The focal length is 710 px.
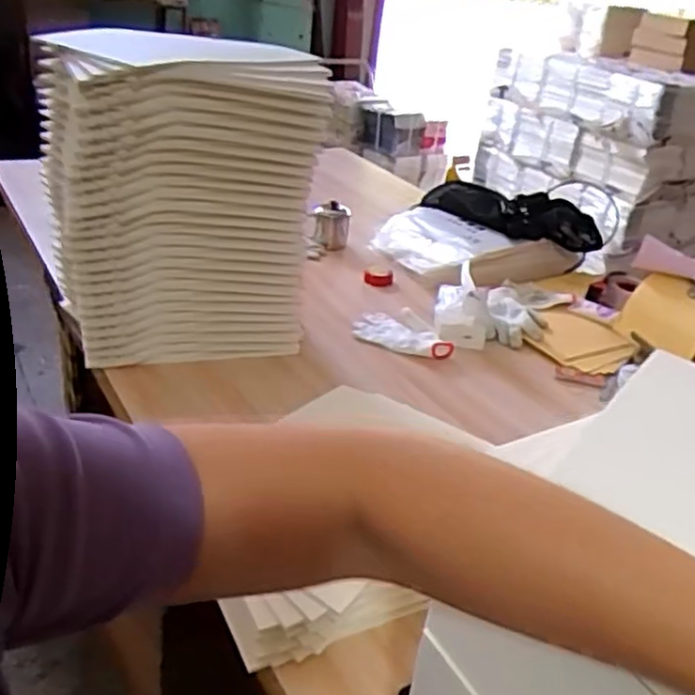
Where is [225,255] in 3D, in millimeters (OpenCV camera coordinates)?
(-193, -145, 1128)

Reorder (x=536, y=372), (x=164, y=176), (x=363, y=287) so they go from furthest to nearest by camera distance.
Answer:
(x=363, y=287) > (x=536, y=372) > (x=164, y=176)

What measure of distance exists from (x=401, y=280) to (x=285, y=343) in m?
0.396

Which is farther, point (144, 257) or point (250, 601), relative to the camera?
point (144, 257)

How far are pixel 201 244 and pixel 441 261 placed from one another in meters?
0.605

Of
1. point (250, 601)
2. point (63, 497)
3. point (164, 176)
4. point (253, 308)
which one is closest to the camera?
point (63, 497)

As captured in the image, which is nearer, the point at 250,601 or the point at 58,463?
the point at 58,463

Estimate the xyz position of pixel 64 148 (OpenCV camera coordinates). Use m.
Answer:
(-0.439, -0.308, 1.104)

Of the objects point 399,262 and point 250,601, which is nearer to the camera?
point 250,601

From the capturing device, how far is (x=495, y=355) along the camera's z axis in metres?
1.346

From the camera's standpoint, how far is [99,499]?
275 millimetres

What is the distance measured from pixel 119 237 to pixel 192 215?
11.0 cm

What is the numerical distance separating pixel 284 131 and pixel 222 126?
96 millimetres

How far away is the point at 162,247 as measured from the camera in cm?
108.4

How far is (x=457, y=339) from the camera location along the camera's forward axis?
4.352ft

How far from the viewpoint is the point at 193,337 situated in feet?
3.908

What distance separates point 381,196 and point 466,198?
0.468m

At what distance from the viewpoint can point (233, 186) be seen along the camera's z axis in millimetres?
1066

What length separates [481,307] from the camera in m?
1.343

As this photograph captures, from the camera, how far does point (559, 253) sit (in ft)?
5.144

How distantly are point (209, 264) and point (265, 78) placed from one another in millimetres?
298

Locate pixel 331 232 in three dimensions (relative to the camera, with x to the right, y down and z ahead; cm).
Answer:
(-3.8, -26.7, 165.0)

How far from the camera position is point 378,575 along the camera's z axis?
350 mm
